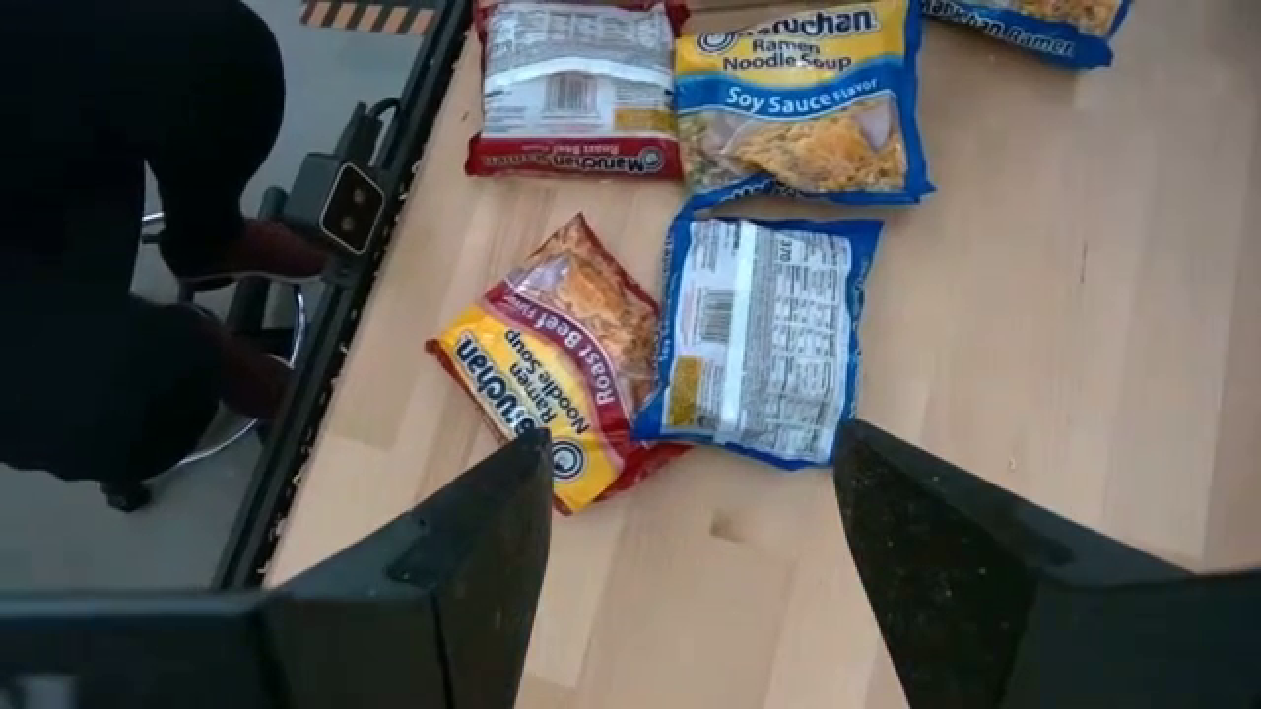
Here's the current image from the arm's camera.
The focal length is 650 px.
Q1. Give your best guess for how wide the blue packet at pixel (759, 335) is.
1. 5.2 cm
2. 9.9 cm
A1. 2. 9.9 cm

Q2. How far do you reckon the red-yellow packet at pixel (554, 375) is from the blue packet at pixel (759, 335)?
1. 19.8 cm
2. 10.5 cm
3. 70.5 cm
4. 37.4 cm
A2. 2. 10.5 cm

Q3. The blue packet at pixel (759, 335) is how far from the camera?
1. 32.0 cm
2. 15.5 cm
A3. 1. 32.0 cm

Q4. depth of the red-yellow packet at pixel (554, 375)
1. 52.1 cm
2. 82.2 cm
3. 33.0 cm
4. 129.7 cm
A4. 3. 33.0 cm

